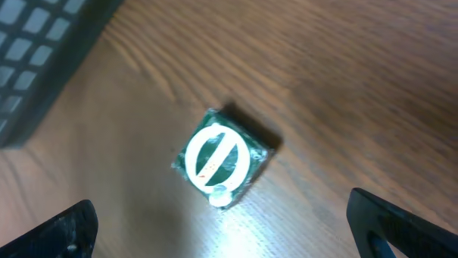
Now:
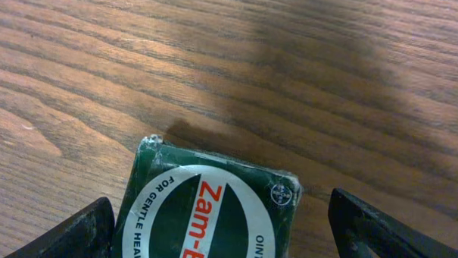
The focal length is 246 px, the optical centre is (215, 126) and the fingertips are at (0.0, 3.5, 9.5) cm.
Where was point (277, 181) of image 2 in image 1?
[257, 148]
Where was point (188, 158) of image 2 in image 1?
[224, 124]
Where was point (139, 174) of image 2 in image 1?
[202, 124]
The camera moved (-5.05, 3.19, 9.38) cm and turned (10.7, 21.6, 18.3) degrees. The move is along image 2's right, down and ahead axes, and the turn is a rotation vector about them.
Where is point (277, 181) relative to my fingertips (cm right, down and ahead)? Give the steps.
In image 1: (257, 148)
Lens distortion: small
With the camera's turn undone = (257, 148) rotated by (-10.7, -21.6, -18.3) degrees = (177, 196)
Disparity in x = 177 - 277 = -100 px
Pixels from centre = 177 - 215 = -38 px
Depth = (focal length · move right - pixels from centre · move ahead) / disparity = (246 · (-5.05) - (-38) · 9.38) / (-100) = (-1242.3 - (-356.44)) / (-100) = -885.86 / (-100) = 8.9 cm
Right of the camera = (x - centre x) · depth / focal length = (277 - 215) · 8.9 / 246 = 2.2 cm
Down from the camera = (y - centre y) · depth / focal length = (181 - 126) · 8.9 / 246 = 2.0 cm
Offset = (right, down, depth) - fingertips = (2.2, 2.0, 8.9) - (0.0, 3.5, 9.5) = (2.2, -1.5, -0.6) cm
Would closing now pinch that exact spot? maybe
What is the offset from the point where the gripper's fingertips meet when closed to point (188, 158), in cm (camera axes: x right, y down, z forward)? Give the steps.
In image 1: (224, 124)
Lens distortion: small
With the camera's turn undone = (224, 124) rotated by (-10.7, -21.6, -18.3) degrees = (135, 184)
Disparity in x = 135 - 188 = -53 px
Pixels from centre = 135 - 215 = -80 px
Depth = (focal length · move right - pixels from centre · move ahead) / disparity = (246 · (-5.05) - (-80) · 9.38) / (-53) = (-1242.3 - (-750.4)) / (-53) = -491.9 / (-53) = 9.3 cm
Right of the camera = (x - centre x) · depth / focal length = (188 - 215) · 9.3 / 246 = -1.0 cm
Down from the camera = (y - centre y) · depth / focal length = (158 - 126) · 9.3 / 246 = 1.2 cm
Offset = (right, down, depth) - fingertips = (-1.0, 1.2, 9.3) - (0.0, 3.5, 9.5) = (-1.0, -2.3, -0.2) cm
Would closing now pinch that exact spot? no
